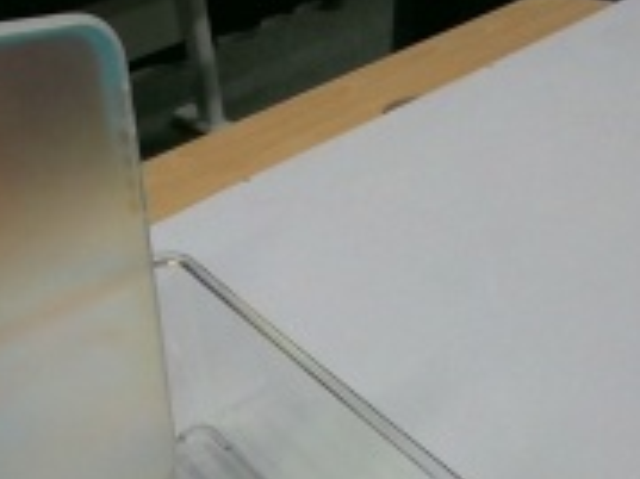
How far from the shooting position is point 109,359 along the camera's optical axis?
215 millimetres

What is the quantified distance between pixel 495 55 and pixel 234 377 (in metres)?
0.388

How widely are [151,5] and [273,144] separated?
1.408m

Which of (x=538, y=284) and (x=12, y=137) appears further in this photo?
(x=538, y=284)

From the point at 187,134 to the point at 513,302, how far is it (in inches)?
66.32

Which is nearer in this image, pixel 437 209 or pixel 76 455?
pixel 76 455

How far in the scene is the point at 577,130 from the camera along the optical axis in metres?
0.437

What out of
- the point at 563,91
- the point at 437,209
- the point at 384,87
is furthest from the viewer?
the point at 384,87

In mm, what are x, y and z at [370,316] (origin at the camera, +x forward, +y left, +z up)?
(316, -20, -31)

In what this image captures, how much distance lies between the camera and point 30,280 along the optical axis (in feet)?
0.627

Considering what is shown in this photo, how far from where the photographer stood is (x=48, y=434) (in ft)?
0.678

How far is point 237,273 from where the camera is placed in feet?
1.136

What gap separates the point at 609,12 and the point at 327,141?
0.814ft

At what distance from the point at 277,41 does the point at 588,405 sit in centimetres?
225.3

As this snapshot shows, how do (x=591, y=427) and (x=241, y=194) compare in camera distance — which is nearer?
(x=591, y=427)

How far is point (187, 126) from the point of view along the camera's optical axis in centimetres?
193.3

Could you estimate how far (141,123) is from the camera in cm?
200.7

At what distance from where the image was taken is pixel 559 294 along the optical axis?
32.0cm

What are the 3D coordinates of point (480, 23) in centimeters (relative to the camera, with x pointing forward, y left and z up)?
(64.1, -12.7, 17.2)

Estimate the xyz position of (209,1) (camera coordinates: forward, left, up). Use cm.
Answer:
(231.2, 33.0, 69.7)

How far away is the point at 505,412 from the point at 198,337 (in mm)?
108

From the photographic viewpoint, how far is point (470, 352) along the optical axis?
29.5 cm

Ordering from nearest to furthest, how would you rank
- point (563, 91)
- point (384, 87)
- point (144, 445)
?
point (144, 445) < point (563, 91) < point (384, 87)
